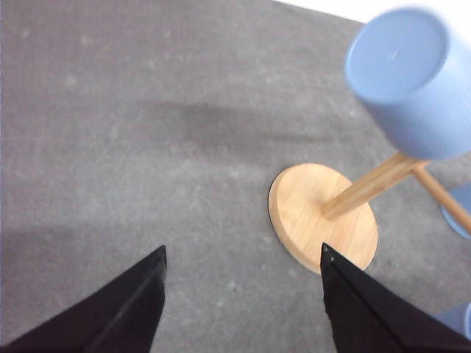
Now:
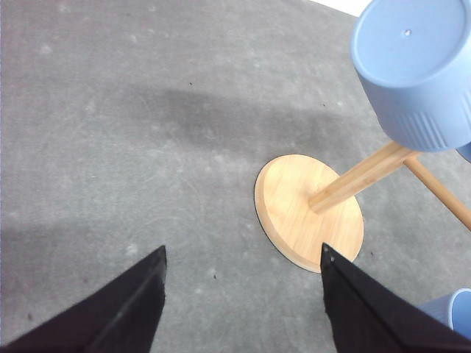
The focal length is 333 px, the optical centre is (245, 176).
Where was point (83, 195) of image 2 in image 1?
[110, 217]
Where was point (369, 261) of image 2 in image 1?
[386, 269]
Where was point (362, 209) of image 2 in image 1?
[376, 217]
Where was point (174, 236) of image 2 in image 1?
[195, 252]
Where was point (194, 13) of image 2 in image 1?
[206, 35]
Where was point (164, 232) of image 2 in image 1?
[185, 248]
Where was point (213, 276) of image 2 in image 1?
[233, 289]
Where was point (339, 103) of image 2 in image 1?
[351, 112]
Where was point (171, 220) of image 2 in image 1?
[192, 236]
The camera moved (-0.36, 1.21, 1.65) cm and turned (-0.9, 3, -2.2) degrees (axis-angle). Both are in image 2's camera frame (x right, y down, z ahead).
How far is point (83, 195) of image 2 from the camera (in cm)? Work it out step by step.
Same point in image 1: (110, 217)
Lens distortion: small
With the camera's turn undone = (110, 217) rotated by (0.9, -3, 2.2) degrees = (88, 207)
Disparity in y = 207 - 195 = 12 px
Pixels from centre = 207 - 176 = 31 px
Depth = (focal length * move down - pixels from centre * move ahead) / disparity = (333 * 1.21 - 31 * 1.65) / 12 = (402.93 - 51.15) / 12 = 351.78 / 12 = 29.3 cm
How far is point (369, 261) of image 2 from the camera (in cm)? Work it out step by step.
Same point in image 1: (386, 269)
Lens distortion: small
With the camera's turn undone = (386, 269) rotated by (0.9, -3, 2.2) degrees = (362, 266)
Disparity in x = 362 - 369 = -7 px, too small to triangulate
Depth ~ 41.8 cm
